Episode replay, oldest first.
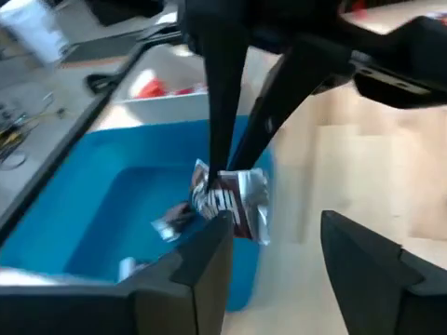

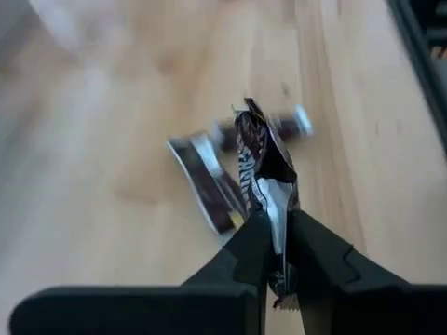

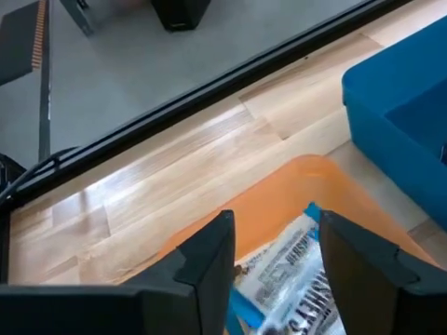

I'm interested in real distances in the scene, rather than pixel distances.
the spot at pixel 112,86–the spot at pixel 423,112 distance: 205.4 centimeters.
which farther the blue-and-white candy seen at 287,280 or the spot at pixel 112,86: The spot at pixel 112,86.
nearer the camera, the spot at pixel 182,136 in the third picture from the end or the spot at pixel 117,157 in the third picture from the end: The spot at pixel 182,136 in the third picture from the end.
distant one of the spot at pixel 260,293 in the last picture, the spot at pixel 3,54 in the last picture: The spot at pixel 3,54 in the last picture.
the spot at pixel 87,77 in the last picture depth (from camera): 219.7 centimeters.
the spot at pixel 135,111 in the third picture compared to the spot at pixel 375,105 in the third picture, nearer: The spot at pixel 375,105 in the third picture.
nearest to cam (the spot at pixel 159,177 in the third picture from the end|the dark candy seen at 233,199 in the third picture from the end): The dark candy seen at 233,199 in the third picture from the end.
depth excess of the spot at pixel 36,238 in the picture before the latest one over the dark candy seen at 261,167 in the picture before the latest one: 8.9 centimeters.
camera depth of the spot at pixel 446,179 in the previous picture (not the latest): 18.4 centimeters.
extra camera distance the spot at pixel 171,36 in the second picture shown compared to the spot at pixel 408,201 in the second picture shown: 13.1 centimeters.
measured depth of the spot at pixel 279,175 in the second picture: 11.0 centimeters.
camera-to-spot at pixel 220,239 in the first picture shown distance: 8.1 centimeters.
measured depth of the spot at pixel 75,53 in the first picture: 369.5 centimeters.
